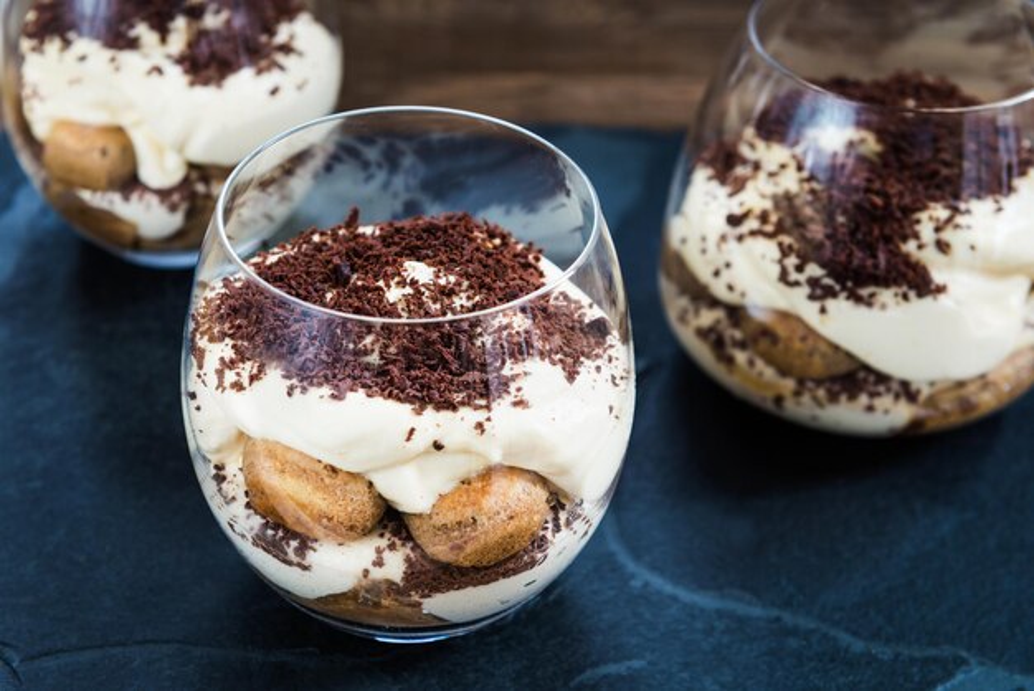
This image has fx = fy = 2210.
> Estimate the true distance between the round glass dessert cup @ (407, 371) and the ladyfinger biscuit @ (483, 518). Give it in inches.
1.3
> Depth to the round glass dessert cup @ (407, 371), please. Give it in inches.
16.5
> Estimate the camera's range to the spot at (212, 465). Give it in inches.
17.6
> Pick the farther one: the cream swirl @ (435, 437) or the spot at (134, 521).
spot at (134, 521)
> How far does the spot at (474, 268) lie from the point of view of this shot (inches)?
17.6
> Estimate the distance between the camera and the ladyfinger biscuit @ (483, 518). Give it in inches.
16.7
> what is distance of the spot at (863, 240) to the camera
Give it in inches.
19.9
